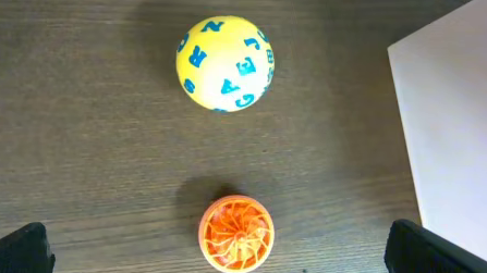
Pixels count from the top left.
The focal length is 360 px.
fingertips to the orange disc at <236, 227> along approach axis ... 109mm
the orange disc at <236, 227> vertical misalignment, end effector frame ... 99mm down
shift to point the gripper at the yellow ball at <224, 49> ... 2mm to the right and 14mm up
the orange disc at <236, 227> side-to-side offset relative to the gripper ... 10mm to the right
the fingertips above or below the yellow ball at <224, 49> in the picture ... below
